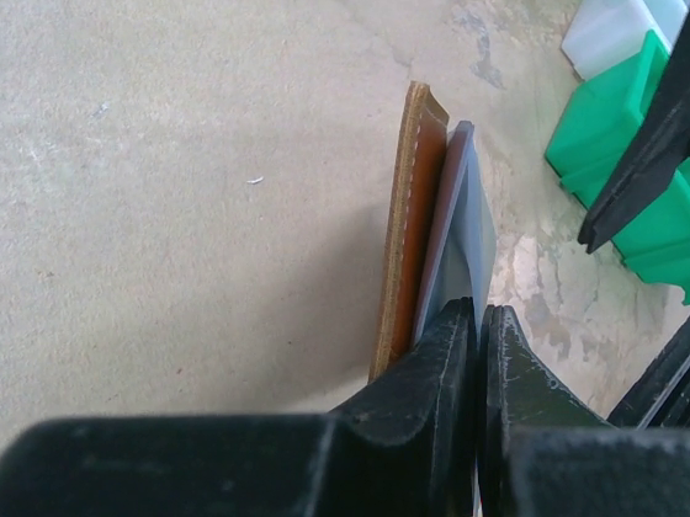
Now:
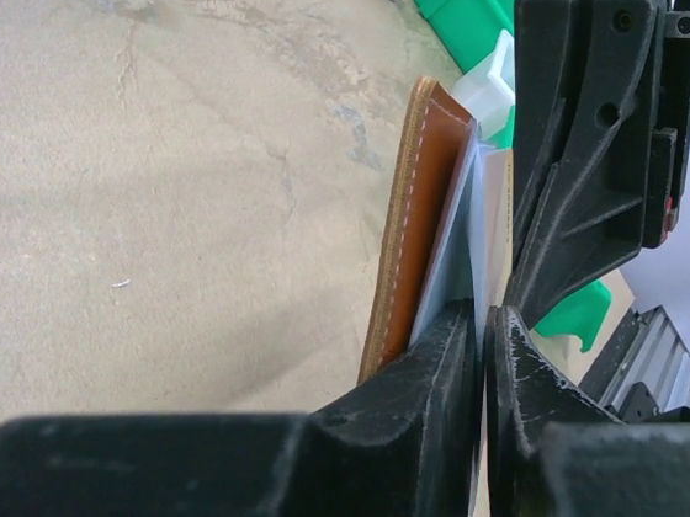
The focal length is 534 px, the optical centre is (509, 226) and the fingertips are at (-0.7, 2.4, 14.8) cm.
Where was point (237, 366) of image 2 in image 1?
[354, 276]
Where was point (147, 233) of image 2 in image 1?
[279, 131]
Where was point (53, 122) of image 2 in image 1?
[199, 7]
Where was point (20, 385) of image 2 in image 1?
[168, 269]
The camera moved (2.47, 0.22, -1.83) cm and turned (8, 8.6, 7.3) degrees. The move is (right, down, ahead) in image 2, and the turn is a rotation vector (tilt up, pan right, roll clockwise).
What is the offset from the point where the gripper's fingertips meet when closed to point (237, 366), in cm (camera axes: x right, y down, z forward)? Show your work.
Match in image 1: (354, 276)
Lens distortion: small, but the shift is too small to rely on once the turn is undone
Depth ≈ 24.4 cm
Right of the camera ≈ -12.6 cm
Down from the camera ≈ 6.5 cm
From the fingertips = (right, down, depth) - fingertips = (-12.6, 6.5, 24.4) - (-0.7, 2.4, 14.8) = (-11.9, 4.1, 9.6) cm
Is that point where the fingertips would close? no
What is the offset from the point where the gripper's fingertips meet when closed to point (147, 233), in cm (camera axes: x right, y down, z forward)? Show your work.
Match in image 1: (279, 131)
Lens distortion: small, but the shift is too small to rely on once the turn is undone
Depth ≈ 24.0 cm
Right of the camera ≈ -16.5 cm
Down from the camera ≈ 0.3 cm
From the fingertips = (right, down, depth) - fingertips = (-16.5, 0.3, 24.0) - (-0.7, 2.4, 14.8) = (-15.8, -2.1, 9.2) cm
Is that point where the fingertips would close? no
